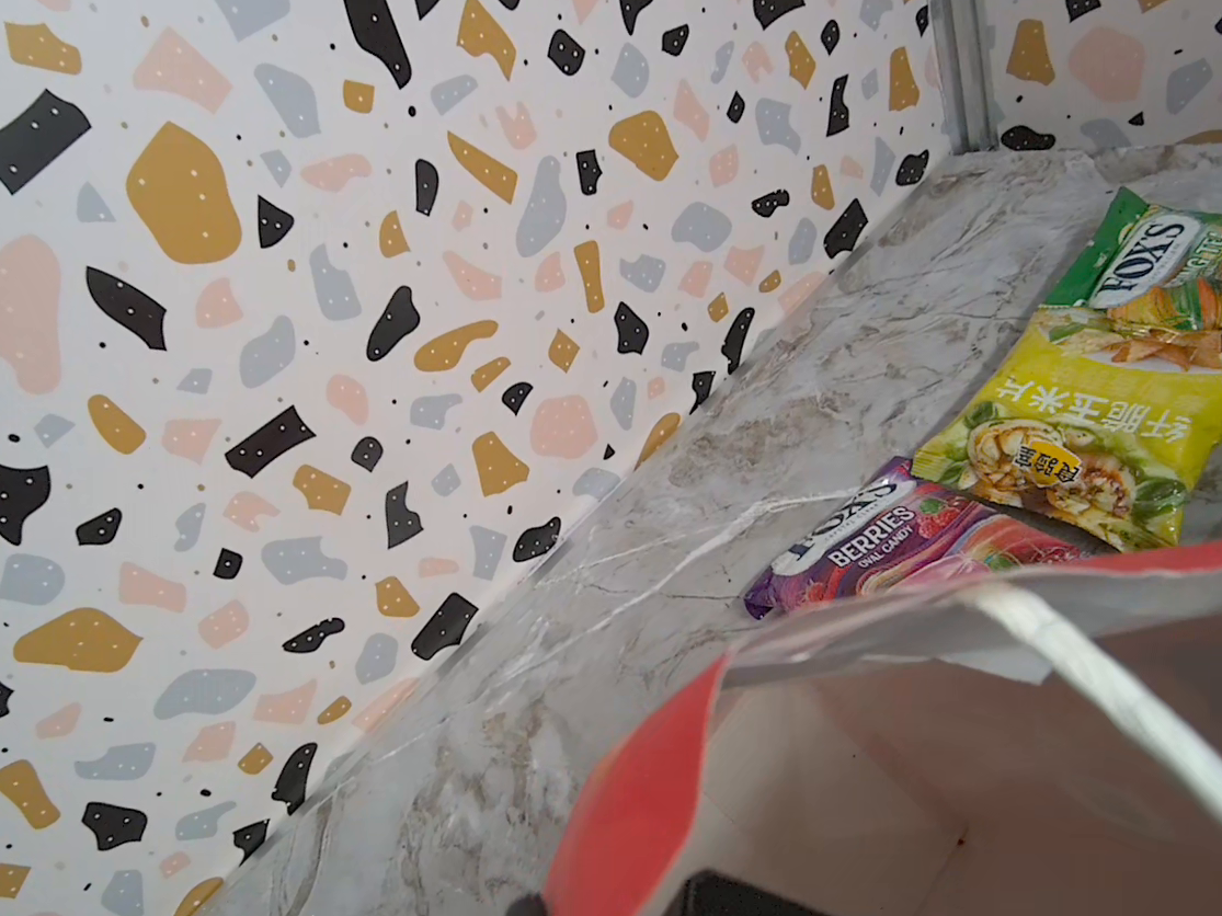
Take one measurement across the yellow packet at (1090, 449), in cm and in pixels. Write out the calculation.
Physical size: about 11.6 cm
Edges: (1066, 520), (1134, 325)
Size in pixels = sqrt((1134 - 1066)^2 + (520 - 325)^2) = 207 px
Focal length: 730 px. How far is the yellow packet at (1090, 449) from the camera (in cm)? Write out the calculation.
Distance from the camera = focal length * physical size / size in pixels = 730 * 11.6 / 207 = 40.9 cm
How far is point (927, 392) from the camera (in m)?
0.51
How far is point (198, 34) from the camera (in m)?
0.39
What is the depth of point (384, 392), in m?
0.51
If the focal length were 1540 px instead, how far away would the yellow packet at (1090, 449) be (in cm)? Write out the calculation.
Distance from the camera = focal length * physical size / size in pixels = 1540 * 11.6 / 207 = 86.3 cm
